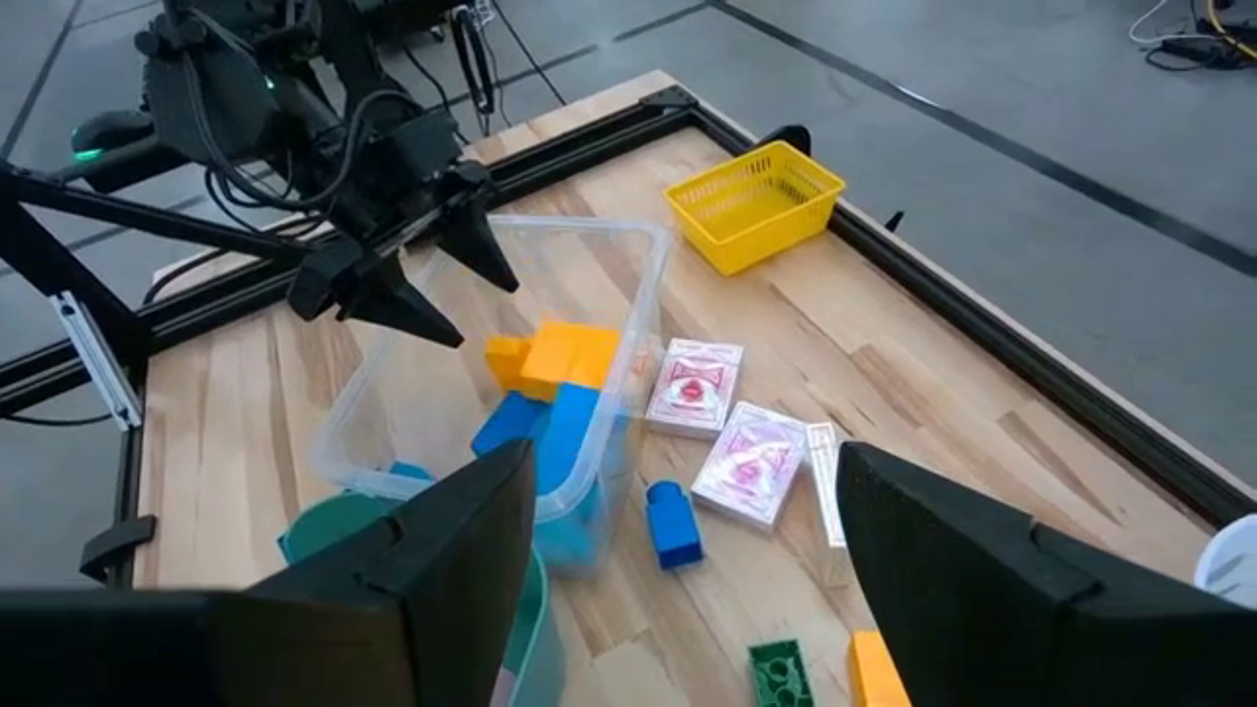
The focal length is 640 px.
Taking the pink-white card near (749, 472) as the starting point, is the yellow brick near (874, 676) up or down in the frame?
(A) down
(B) up
(A) down
what sideways direction should the yellow brick near (874, 676) move in to be centred in the image horizontally?
(A) right
(B) left
(B) left
Quick one: the pink-white card wider than 3 centimeters?
(A) Yes
(B) No
(A) Yes
